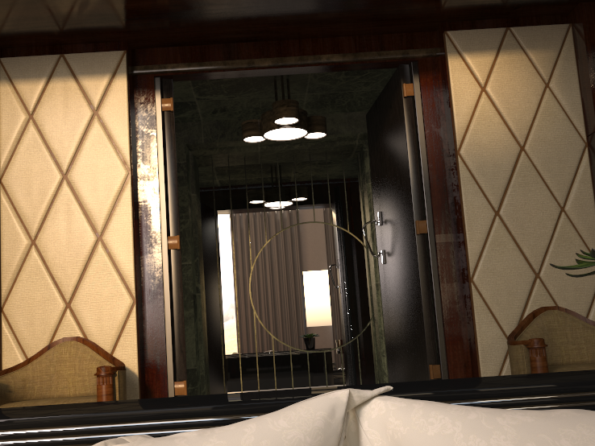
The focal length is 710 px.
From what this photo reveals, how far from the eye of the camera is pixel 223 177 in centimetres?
521

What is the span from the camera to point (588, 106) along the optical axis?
11.0ft

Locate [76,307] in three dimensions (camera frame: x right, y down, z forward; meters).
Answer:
(-0.98, 0.37, 3.11)

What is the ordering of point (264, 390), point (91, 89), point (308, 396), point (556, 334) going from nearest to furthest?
point (308, 396) → point (556, 334) → point (91, 89) → point (264, 390)

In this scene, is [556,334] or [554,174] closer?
[556,334]

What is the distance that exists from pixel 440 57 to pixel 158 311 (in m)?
1.81

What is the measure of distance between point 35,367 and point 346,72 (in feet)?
8.01

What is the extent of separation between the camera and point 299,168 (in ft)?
17.2

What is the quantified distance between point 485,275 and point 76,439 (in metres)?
2.58

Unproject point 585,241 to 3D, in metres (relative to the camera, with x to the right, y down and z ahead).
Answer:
(1.29, 0.09, 3.28)

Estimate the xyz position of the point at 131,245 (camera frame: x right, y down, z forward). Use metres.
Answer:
(-0.74, 0.10, 3.18)

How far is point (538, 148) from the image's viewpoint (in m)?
3.34

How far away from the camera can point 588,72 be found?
3317 millimetres

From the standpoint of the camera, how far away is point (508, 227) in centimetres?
327

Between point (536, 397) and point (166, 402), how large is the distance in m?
0.51

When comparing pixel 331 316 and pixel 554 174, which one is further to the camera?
pixel 331 316

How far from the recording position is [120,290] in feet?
10.3

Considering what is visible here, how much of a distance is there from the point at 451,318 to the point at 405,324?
378 millimetres

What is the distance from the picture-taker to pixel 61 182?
3.22m

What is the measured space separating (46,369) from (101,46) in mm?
1519

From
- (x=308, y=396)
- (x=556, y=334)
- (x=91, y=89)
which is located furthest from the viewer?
(x=91, y=89)

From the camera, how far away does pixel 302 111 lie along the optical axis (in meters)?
4.15
